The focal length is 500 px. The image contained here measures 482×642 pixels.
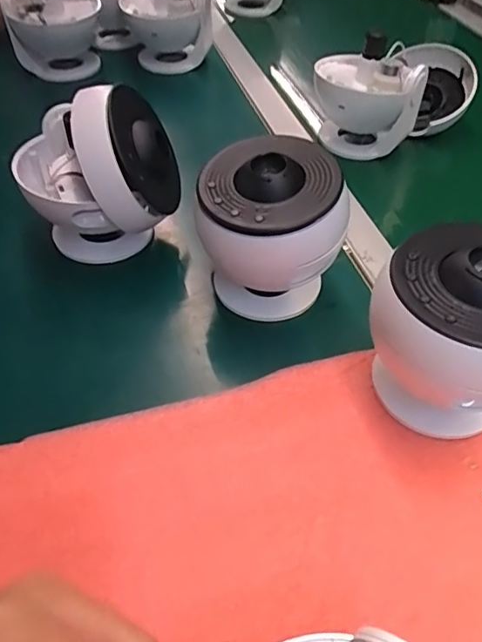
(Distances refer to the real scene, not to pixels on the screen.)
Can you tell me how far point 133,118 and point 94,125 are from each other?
0.04 m

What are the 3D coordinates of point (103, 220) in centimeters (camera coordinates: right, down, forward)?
(-11.3, -8.2, 42.3)

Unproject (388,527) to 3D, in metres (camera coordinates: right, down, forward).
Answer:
(0.088, 0.124, 0.292)

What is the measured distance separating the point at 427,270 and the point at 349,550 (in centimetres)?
16.8

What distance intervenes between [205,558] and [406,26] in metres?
1.08

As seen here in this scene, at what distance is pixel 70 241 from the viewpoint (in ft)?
1.55

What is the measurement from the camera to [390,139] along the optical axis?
0.57m

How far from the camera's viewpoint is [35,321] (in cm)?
40.9

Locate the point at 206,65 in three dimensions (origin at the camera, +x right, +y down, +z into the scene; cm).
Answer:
(-4.7, -35.1, 71.6)

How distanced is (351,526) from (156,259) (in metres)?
0.30

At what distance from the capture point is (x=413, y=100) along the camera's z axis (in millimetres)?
539

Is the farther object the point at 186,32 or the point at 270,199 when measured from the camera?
the point at 186,32

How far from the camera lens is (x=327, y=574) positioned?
0.27 meters

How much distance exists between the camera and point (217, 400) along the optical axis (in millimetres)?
357

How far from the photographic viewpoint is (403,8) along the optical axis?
1018 mm

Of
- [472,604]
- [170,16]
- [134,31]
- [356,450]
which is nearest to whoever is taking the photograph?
[472,604]

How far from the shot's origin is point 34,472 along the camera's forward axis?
32.1 cm

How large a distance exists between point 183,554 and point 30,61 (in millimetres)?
667

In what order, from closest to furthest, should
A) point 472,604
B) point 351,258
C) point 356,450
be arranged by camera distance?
point 472,604, point 356,450, point 351,258

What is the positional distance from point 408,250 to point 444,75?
1.427 feet

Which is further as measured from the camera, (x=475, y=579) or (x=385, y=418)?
(x=385, y=418)

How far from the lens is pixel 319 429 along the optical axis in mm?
341
